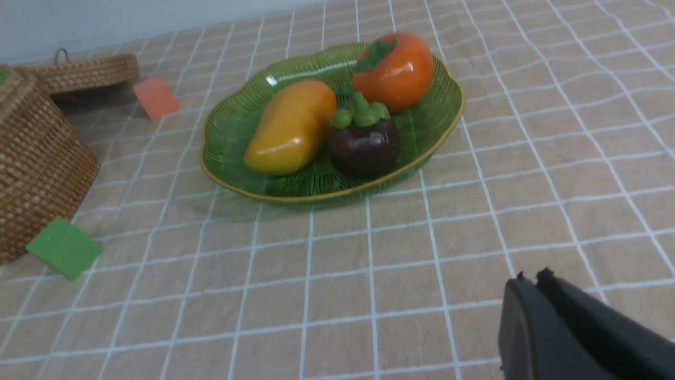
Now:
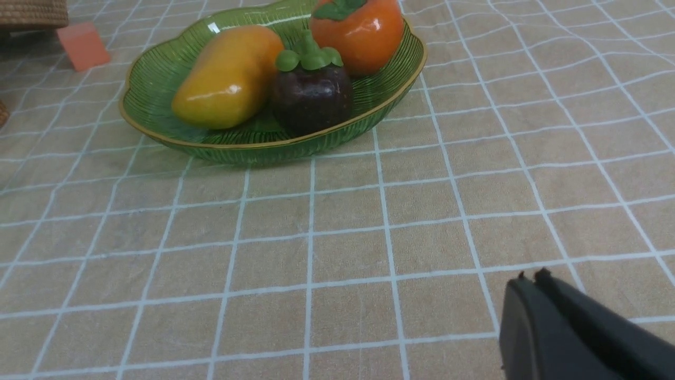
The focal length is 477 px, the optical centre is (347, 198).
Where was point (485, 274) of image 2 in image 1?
hidden
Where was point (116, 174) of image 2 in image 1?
[200, 219]
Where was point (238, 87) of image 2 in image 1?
[299, 139]
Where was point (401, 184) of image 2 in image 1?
[447, 220]
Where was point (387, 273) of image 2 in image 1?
[440, 303]
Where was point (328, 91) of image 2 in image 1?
[379, 142]
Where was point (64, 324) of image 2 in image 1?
[176, 354]
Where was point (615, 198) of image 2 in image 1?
[642, 228]
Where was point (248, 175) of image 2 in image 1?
[312, 216]
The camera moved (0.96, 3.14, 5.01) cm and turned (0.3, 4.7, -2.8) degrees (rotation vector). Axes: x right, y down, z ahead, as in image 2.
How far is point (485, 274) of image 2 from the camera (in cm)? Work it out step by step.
Same point in image 1: hidden, so can't triangulate
Depth ≈ 26.3 cm
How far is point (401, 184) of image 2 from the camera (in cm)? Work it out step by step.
Same point in image 1: (447, 220)
Lens distortion: small
Without the rotation = (447, 220) rotated by (-0.3, -4.7, 2.8) degrees = (406, 226)
Shift in y = 226 - 184 = 42 px
Pixels from centre = 226 - 198 = 28 px
Depth = (focal length × move down - pixels from centre × move ahead) / shift = (477 × 3.14 - 28 × 5.01) / 42 = (1497.78 - 140.28) / 42 = 1357.5 / 42 = 32.3 cm
